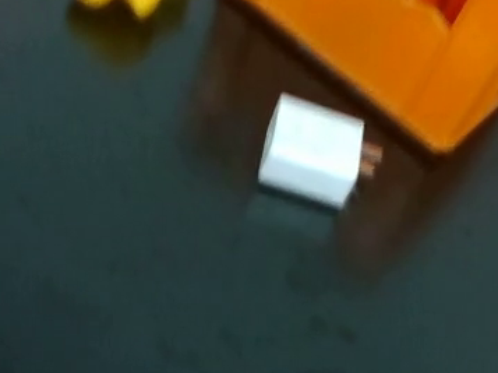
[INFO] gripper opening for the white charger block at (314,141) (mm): 54
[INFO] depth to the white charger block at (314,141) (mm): 479
